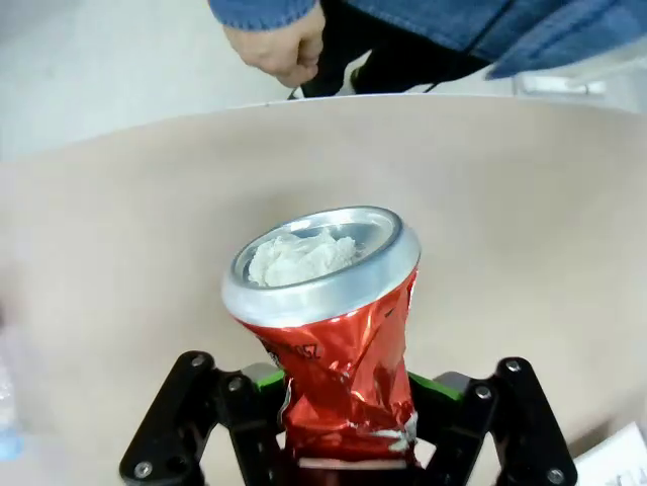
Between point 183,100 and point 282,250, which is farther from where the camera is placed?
point 183,100

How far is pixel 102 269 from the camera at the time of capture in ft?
0.638

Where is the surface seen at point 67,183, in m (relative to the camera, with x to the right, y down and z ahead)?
(-0.158, -0.040, 0.185)

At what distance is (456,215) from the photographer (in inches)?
8.35

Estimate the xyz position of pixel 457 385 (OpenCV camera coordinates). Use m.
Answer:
(0.044, 0.045, 0.109)

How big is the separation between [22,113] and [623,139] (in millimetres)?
1542

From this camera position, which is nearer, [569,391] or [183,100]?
[569,391]

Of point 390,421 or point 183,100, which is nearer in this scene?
point 390,421

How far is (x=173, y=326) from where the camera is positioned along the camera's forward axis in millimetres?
204

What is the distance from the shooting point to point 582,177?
0.219 meters

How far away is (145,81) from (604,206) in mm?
1177

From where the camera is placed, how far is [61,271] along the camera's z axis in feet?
0.627

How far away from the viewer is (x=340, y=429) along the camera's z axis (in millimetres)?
85

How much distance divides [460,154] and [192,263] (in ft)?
0.561

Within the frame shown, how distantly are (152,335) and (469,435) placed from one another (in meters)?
0.188

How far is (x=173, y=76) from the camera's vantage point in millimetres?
976

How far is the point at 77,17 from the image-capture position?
2.946 feet

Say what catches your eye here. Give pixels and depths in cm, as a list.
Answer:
- can [339, 334]: 7.9 cm
